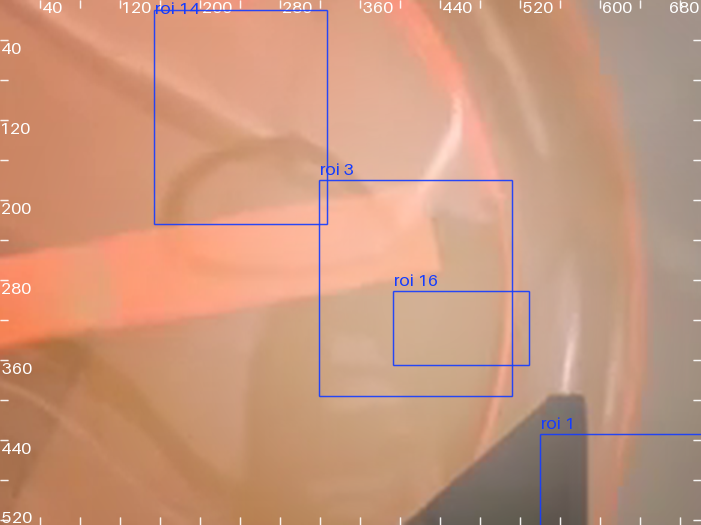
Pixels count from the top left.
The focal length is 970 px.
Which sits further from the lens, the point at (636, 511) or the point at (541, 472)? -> The point at (636, 511)
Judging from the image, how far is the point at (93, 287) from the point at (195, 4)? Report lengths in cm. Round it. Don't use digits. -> Four centimetres
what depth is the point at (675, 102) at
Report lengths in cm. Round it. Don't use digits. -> Thirteen centimetres
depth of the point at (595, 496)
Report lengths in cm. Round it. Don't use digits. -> Thirteen centimetres
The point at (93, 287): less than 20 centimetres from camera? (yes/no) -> Yes
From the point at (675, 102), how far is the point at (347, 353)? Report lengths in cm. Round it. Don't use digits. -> Six centimetres
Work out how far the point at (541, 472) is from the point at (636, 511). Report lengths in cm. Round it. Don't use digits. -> Six centimetres
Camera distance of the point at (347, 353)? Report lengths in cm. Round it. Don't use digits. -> Fourteen centimetres
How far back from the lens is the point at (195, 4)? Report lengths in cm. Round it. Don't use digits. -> Fourteen centimetres
